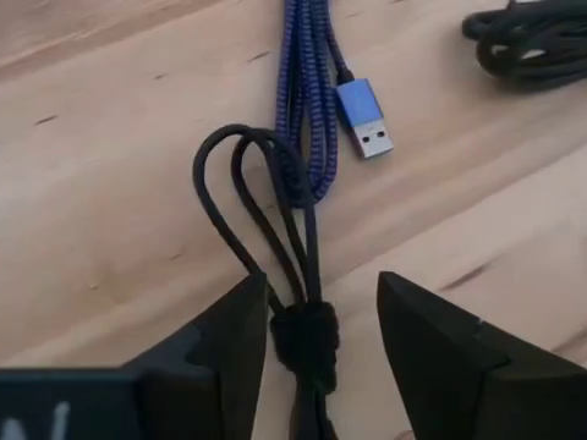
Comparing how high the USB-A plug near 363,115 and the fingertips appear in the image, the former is higher.
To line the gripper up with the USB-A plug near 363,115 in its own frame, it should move 1.9 centimeters to the right and 4.2 centimeters up.
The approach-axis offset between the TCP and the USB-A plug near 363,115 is 6.4 centimeters.
